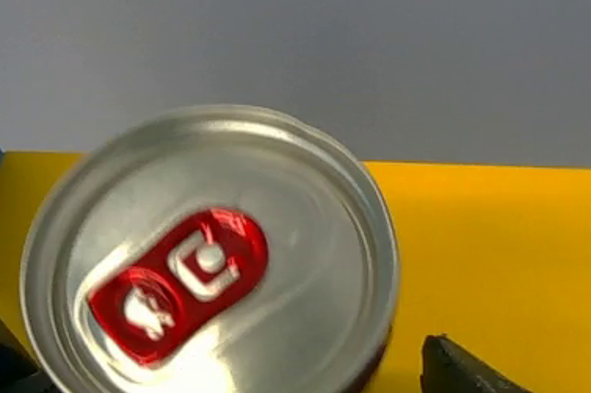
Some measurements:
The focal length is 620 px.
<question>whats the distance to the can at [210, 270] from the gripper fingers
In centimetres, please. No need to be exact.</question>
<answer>Around 7 cm, I'd say.</answer>
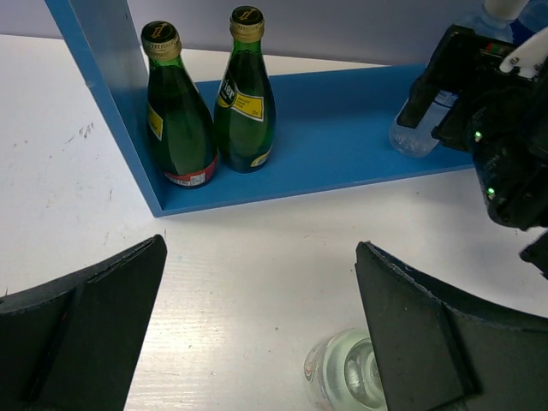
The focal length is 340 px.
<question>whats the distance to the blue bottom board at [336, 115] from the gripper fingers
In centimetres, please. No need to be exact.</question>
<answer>Around 38 cm, I'd say.</answer>
